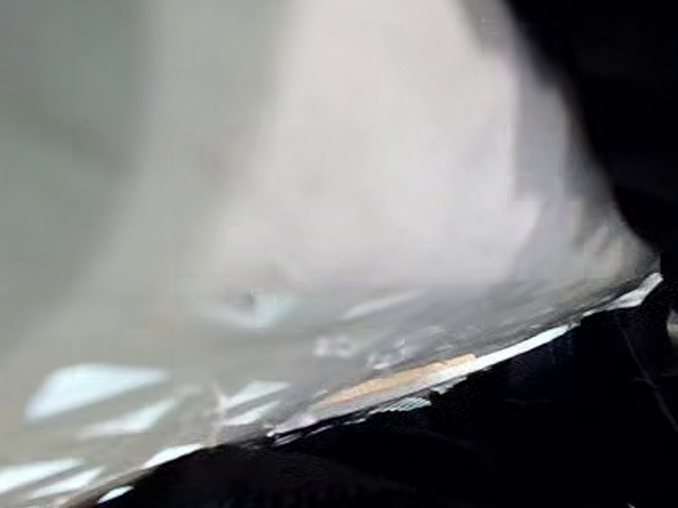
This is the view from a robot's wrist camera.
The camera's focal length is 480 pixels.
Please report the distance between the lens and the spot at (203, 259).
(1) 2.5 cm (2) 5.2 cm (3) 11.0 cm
(2) 5.2 cm
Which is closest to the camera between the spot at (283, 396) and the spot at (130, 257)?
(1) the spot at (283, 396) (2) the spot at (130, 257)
(2) the spot at (130, 257)
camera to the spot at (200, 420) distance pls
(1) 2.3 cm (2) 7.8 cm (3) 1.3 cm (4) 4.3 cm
(2) 7.8 cm
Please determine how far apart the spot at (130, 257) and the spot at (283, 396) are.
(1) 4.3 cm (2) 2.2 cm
(1) 4.3 cm
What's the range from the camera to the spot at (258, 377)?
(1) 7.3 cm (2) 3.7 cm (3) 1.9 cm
(1) 7.3 cm
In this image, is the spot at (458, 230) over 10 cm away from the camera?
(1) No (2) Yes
(1) No
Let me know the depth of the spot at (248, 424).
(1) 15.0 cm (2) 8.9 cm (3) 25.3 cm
(2) 8.9 cm
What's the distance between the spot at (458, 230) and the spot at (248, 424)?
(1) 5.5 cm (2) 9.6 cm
(1) 5.5 cm
